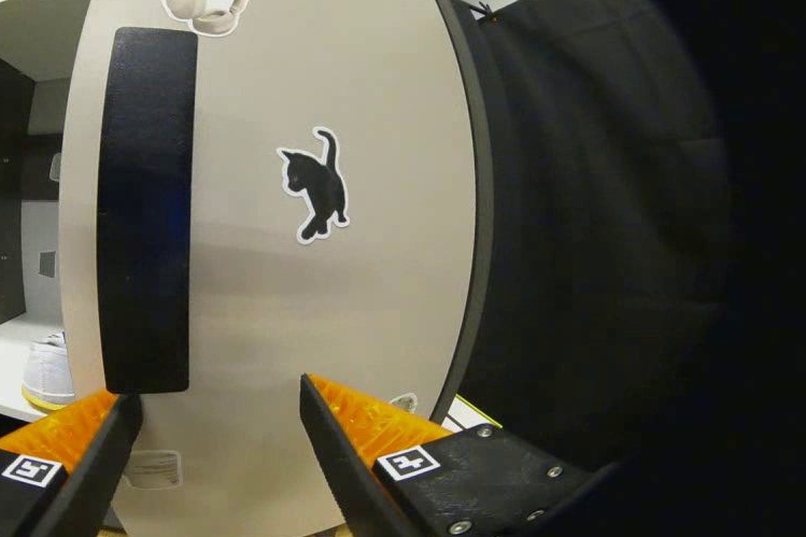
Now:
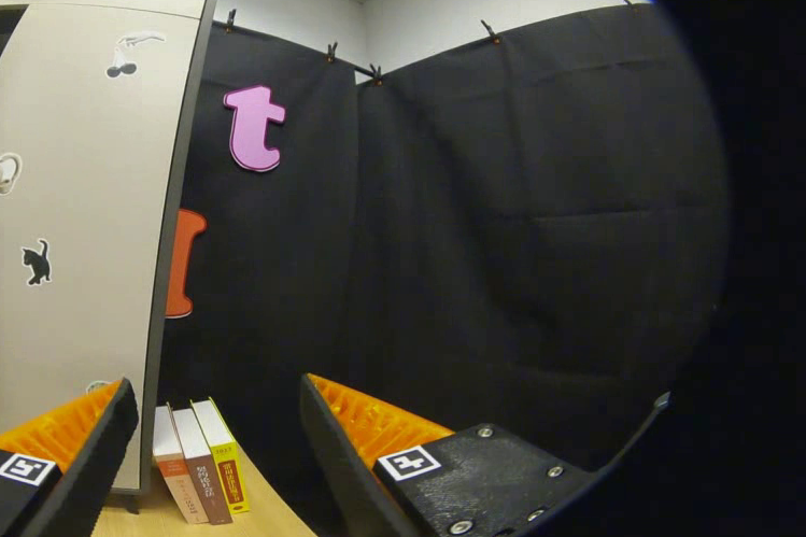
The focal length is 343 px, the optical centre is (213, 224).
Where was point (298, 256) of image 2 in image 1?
hidden
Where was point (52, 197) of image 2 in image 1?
[317, 54]
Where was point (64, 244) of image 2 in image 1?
[360, 141]
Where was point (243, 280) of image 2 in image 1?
hidden
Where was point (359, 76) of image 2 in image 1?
[475, 14]
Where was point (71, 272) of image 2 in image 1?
[381, 198]
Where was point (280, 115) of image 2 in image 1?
hidden
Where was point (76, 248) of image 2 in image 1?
[384, 147]
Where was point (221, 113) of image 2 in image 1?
hidden
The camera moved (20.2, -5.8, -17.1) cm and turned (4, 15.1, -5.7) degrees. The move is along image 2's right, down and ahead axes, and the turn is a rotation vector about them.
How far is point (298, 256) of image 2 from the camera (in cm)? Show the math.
In image 1: hidden, so can't triangulate
Estimated depth ~ 95.4 cm
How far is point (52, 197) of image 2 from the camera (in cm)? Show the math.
In image 1: (317, 54)
Lens distortion: too large to triangulate
Estimated depth ~ 35.2 cm
